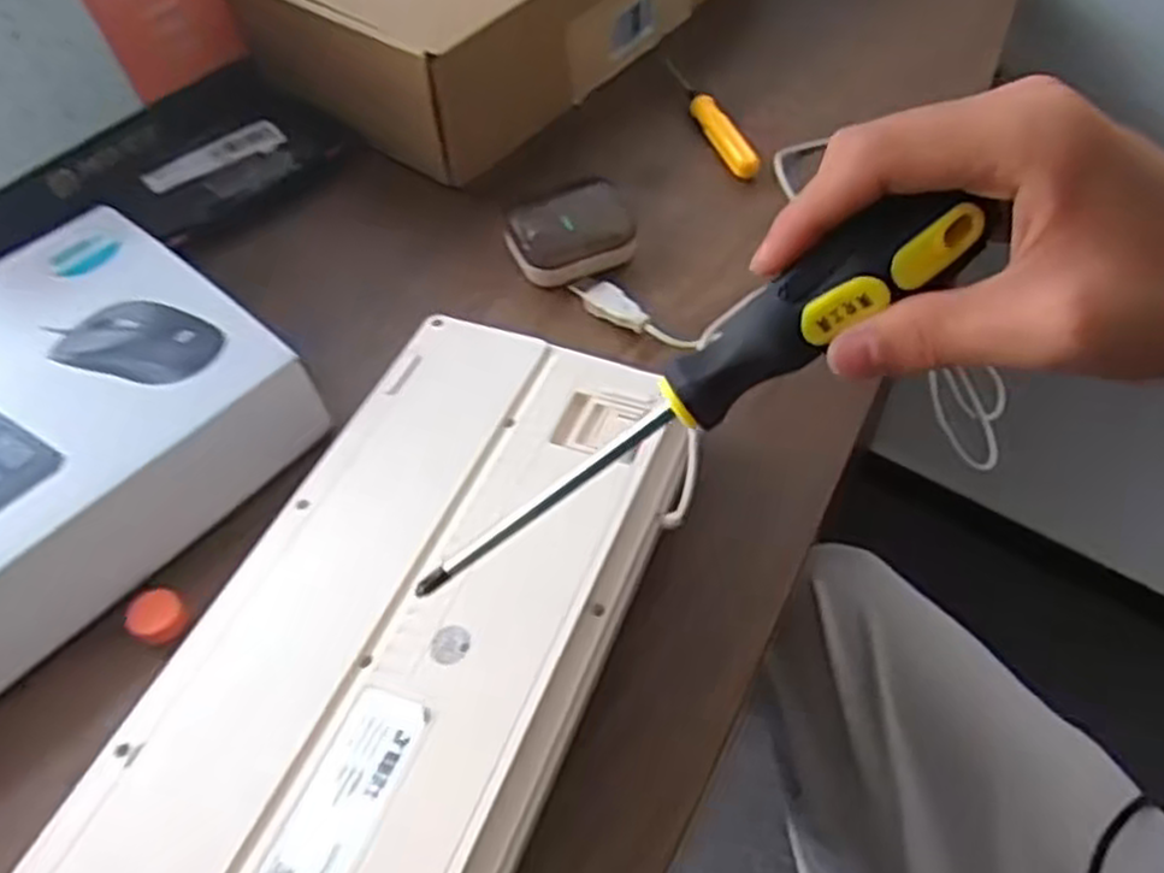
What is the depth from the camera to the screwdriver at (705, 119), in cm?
56.4
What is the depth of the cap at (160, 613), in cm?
35.0
